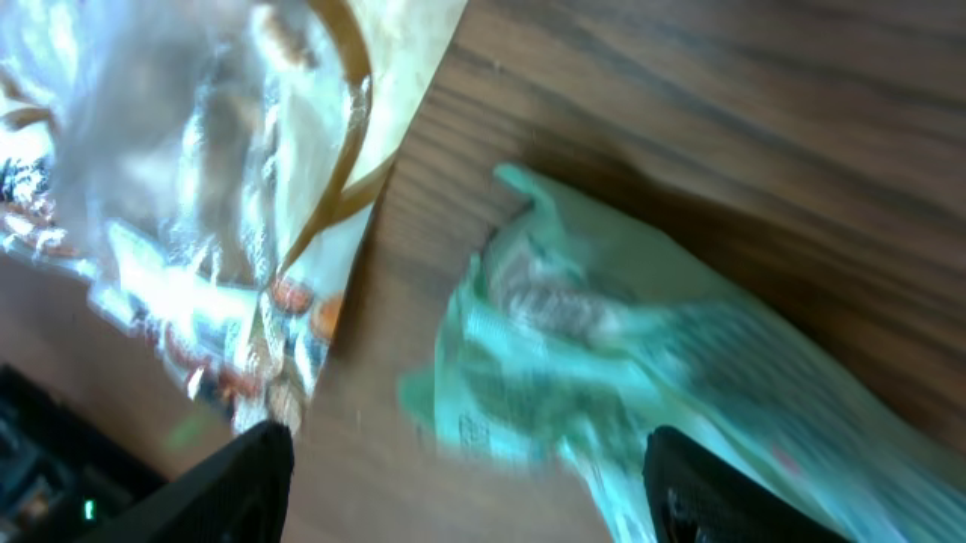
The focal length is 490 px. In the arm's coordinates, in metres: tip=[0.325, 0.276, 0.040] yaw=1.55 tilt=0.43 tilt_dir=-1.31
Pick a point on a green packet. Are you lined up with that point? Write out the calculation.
Green packet: at (606, 344)
Spot straight below the gripper: (520, 371)
Error right in the picture: about 0.018 m
Error up in the picture: about 0.013 m
Picture right, in the arm's axes = (cos(yaw), sin(yaw)) = (cos(1.55), sin(1.55)) = (0.021, 1.000)
Picture up, in the arm's axes = (-sin(yaw), cos(yaw)) = (-1.000, 0.021)
Move = error right * picture right + error up * picture up = 0.018 * (0.021, 1.000) + 0.013 * (-1.000, 0.021) = (-0.013, 0.018) m
Goal = tip + move = (0.325, 0.276) + (-0.013, 0.018) = (0.312, 0.294) m
Distance to move = sqrt((-0.013)^2 + 0.018^2) = 0.022 m
Lined up (within 0.02 m)? 0.022 >= 0.02, so no
